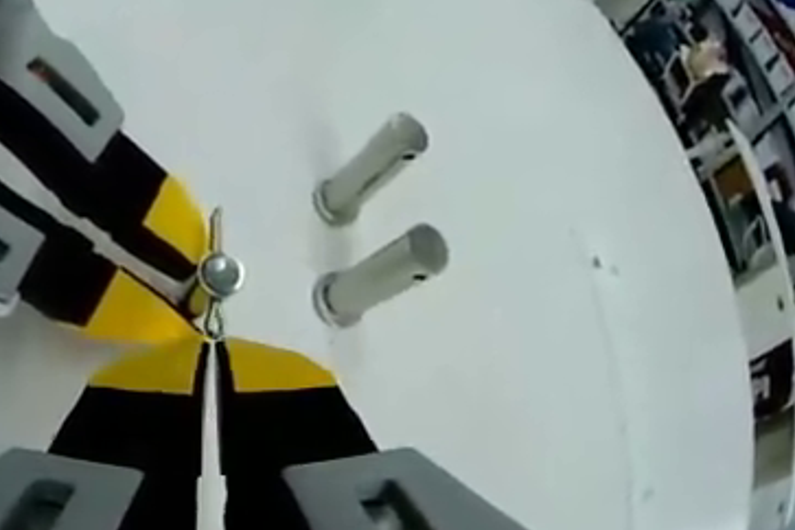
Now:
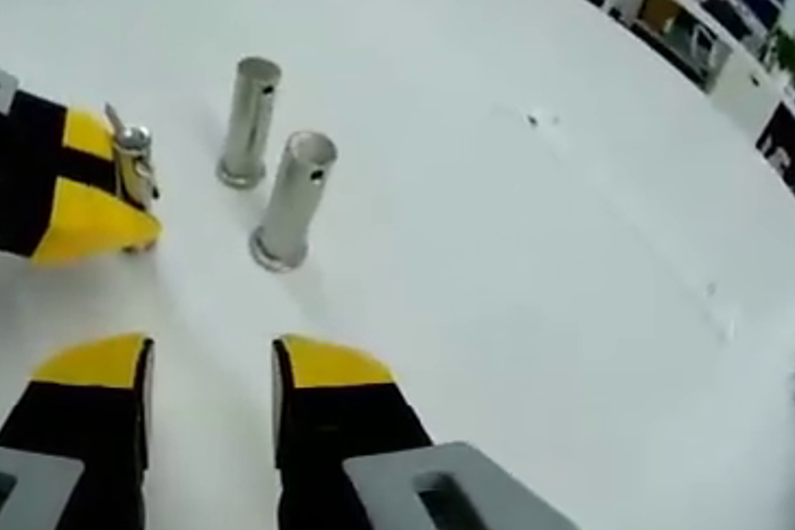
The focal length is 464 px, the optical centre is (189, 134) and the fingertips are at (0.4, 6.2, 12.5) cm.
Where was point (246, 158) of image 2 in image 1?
[350, 200]
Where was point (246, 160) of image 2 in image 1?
[349, 201]
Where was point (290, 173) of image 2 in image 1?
[396, 262]
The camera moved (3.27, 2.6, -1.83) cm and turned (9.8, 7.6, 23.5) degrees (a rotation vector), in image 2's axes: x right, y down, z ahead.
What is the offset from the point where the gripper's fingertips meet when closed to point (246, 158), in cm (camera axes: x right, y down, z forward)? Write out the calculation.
Same point in image 1: (350, 200)
Lens distortion: too large to triangulate
Depth ≈ 22.3 cm
Right of the camera = (x − centre x) × depth / focal length = (246 − 189) × 22.3 / 464 = 2.7 cm
Down from the camera = (y − centre y) × depth / focal length = (158 − 134) × 22.3 / 464 = 1.2 cm
From the fingertips = (right, down, depth) − fingertips = (2.7, 1.2, 22.3) − (0.4, 6.2, 12.5) = (2.3, -5.0, 9.8) cm
If I closed now, would that point be between the fingertips? no
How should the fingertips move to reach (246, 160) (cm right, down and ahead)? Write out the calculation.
Same point in image 1: (349, 201)
Lens distortion: too large to triangulate
Depth ≈ 22.4 cm
Right of the camera = (x − centre x) × depth / focal length = (246 − 189) × 22.4 / 464 = 2.8 cm
Down from the camera = (y − centre y) × depth / focal length = (160 − 134) × 22.4 / 464 = 1.3 cm
From the fingertips = (right, down, depth) − fingertips = (2.8, 1.3, 22.4) − (0.4, 6.2, 12.5) = (2.4, -4.9, 9.9) cm
If I closed now, would that point be between the fingertips? no
